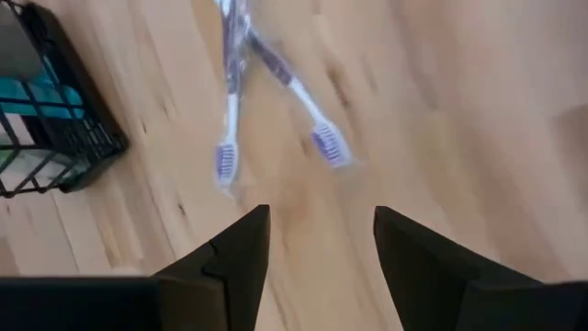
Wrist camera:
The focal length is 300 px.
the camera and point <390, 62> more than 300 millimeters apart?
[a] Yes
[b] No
b
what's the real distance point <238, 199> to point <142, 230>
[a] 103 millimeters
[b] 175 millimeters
a
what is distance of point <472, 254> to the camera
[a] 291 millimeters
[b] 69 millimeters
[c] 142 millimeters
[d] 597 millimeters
b
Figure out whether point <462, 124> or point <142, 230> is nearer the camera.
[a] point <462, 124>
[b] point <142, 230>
a
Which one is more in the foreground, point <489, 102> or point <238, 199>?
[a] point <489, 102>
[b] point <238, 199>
a
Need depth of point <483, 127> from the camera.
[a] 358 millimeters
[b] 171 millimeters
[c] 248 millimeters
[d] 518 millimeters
b
